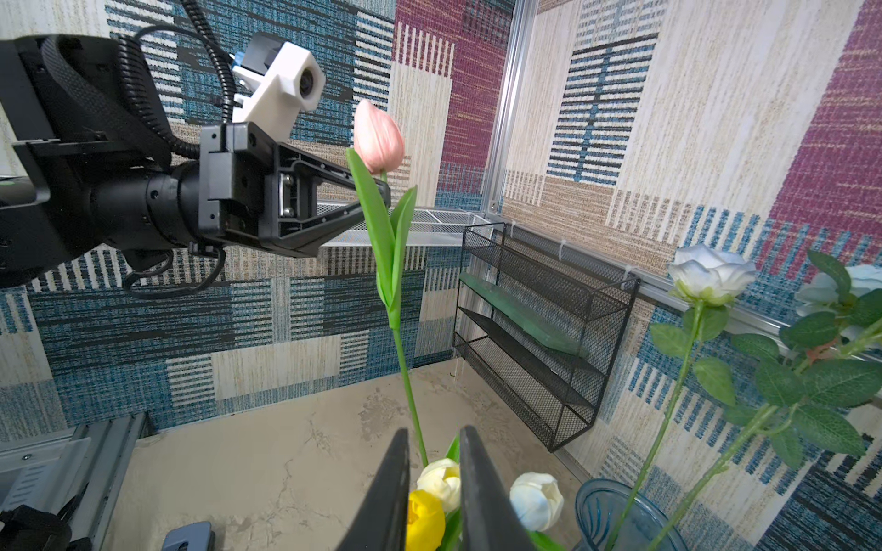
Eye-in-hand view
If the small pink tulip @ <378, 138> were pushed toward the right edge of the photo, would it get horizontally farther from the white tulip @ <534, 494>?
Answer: No.
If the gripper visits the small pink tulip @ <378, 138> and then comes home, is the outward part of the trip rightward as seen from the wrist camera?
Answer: No.
